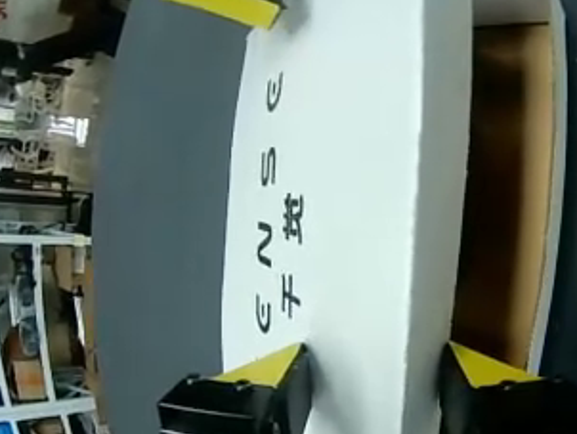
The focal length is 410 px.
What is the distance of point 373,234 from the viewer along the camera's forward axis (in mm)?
96

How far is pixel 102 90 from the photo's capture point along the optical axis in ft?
11.563

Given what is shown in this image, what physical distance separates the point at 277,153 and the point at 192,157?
21.1cm

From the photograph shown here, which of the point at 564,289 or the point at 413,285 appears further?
the point at 564,289

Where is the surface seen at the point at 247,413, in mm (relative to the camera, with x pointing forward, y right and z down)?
(80, -10, 42)

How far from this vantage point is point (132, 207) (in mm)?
449

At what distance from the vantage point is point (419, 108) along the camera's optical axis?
8.4 centimetres

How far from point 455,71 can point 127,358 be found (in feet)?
1.697

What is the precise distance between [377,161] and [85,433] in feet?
11.445

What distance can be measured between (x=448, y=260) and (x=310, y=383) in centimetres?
5.9

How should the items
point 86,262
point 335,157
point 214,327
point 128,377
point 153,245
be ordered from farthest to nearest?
point 86,262, point 128,377, point 153,245, point 214,327, point 335,157

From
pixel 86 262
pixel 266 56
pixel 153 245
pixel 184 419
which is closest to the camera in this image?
pixel 184 419

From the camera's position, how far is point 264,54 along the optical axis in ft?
0.533

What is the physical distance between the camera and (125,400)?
509mm

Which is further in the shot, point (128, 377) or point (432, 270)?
point (128, 377)

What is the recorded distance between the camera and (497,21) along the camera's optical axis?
13.4cm

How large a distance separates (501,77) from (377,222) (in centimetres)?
9.4

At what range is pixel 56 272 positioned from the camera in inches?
95.41

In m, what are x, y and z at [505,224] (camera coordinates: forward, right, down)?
(0.136, 0.081, 0.003)

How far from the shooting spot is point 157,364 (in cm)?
39.6

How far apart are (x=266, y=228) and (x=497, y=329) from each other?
9.7 centimetres

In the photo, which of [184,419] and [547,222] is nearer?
[184,419]

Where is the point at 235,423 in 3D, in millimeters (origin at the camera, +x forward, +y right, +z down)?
(77, -13, 43)
